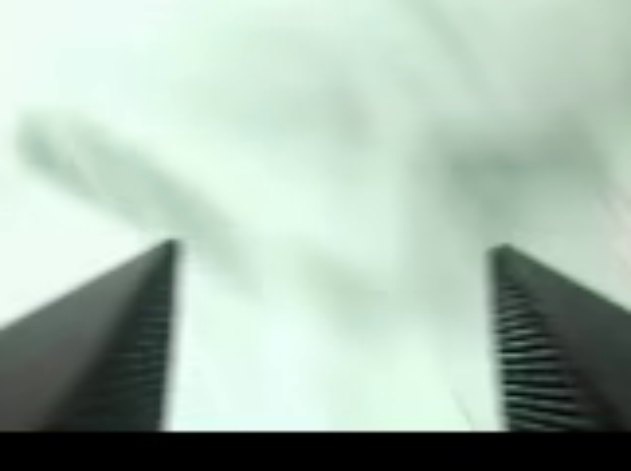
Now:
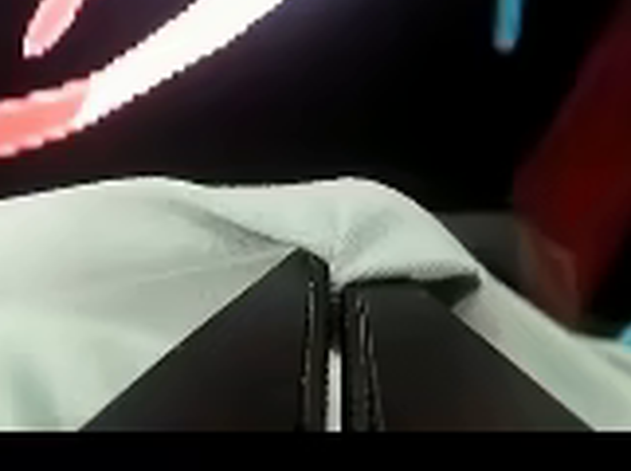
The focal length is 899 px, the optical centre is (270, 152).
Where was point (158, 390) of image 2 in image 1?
on the gripper
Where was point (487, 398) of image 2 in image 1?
on the gripper
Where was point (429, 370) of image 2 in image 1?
on the gripper
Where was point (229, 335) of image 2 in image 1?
on the gripper
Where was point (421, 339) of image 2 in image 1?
on the gripper
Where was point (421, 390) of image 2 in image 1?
on the gripper
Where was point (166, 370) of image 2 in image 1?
on the gripper
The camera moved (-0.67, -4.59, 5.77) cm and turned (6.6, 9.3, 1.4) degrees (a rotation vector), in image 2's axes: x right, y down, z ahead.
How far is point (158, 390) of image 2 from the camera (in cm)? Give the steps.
Same point in image 1: it moves with the camera, so can't triangulate
Depth by eye ≈ 11.1 cm
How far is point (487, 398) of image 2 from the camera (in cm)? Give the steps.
Same point in image 1: it moves with the camera, so can't triangulate
Depth by eye ≈ 10.9 cm
